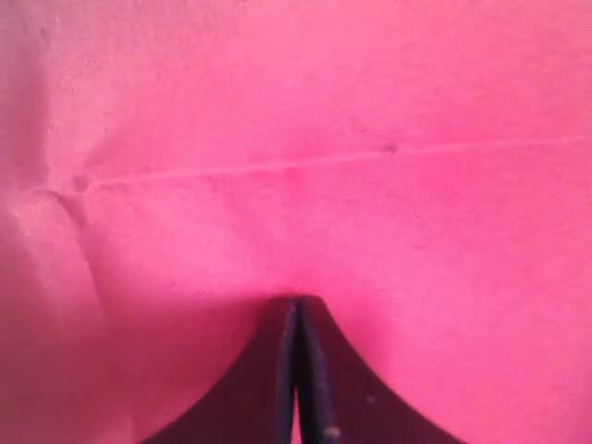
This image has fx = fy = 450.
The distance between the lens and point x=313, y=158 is 0.107 m.
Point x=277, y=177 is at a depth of 0.107 m.
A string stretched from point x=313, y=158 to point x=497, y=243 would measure 0.051 m.
